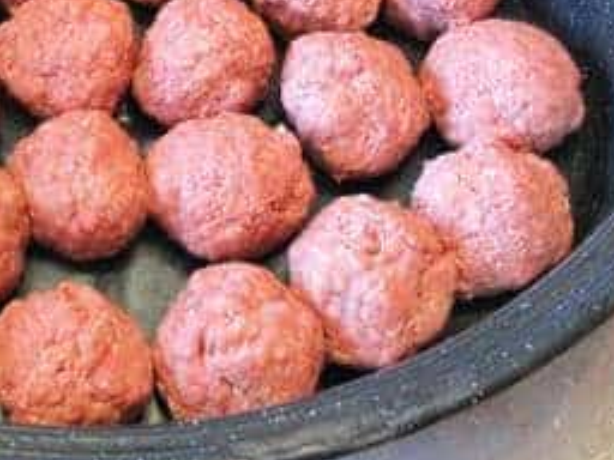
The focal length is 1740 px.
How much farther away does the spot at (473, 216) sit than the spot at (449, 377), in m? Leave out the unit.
0.084
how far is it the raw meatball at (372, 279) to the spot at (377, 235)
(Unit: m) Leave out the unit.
0.016
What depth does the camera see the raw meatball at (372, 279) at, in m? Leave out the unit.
0.557
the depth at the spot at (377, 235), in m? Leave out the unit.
0.566
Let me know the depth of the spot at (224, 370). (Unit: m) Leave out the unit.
0.542
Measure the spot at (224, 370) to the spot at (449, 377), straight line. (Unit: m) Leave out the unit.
0.080
